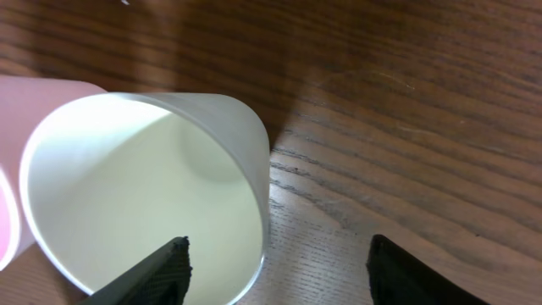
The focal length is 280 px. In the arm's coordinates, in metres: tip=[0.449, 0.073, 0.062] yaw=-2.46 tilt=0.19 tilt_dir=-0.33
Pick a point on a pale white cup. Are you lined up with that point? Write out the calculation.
Pale white cup: pixel (100, 204)
Going straight down, the gripper lands at: (283, 174)
Error right in the image ≈ -0.064 m
Error up in the image ≈ 0.011 m (measured in the arm's xy plane; from this camera angle, the point appears below the landing spot)
Image right, in the arm's axes = (cos(yaw), sin(yaw)) = (cos(-2.46), sin(-2.46)) = (-0.777, -0.630)
Image up, in the arm's axes = (-sin(yaw), cos(yaw)) = (0.630, -0.777)
Move = error right × image right + error up × image up = -0.064 × (-0.777, -0.630) + 0.011 × (0.630, -0.777) = (0.057, 0.032) m
New position = tip + move = (0.449, 0.073) + (0.057, 0.032) = (0.506, 0.105) m
Length of the move = √(0.057² + 0.032²) = 0.065 m
Lined up (within 0.02 m)? 0.065 ≥ 0.02, so no
